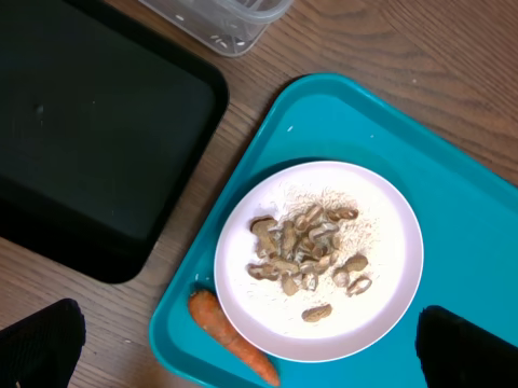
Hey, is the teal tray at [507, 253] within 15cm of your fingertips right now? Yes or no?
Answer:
No.
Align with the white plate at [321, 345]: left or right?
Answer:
Confirmed: right.
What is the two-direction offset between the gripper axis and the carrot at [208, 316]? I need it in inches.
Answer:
The in-plane displacement from the gripper axis to the carrot at [208, 316] amounts to 1.4in left and 5.9in down.
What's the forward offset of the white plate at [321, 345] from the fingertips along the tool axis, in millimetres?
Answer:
163mm ahead.
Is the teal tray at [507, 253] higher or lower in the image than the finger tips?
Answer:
The teal tray at [507, 253] is higher in the image.
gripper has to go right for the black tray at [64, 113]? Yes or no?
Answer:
No.
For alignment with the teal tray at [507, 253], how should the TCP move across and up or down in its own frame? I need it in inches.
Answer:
It's 10.0in right and 5.1in down in the gripper's frame.
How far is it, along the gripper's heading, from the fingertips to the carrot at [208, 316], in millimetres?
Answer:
Roughly 149mm.
